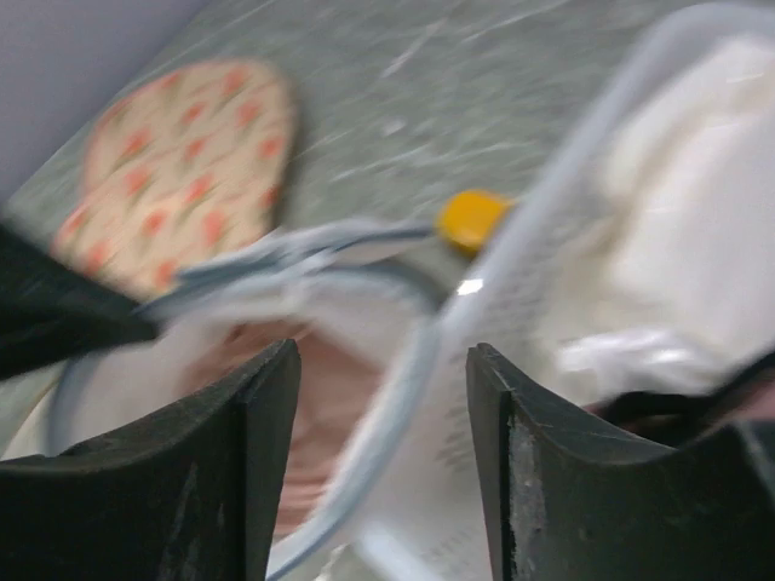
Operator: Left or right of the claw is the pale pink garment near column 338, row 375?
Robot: left
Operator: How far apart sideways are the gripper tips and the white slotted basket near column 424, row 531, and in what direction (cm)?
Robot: right 1.5
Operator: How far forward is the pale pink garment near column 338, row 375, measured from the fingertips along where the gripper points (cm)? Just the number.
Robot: 7.7
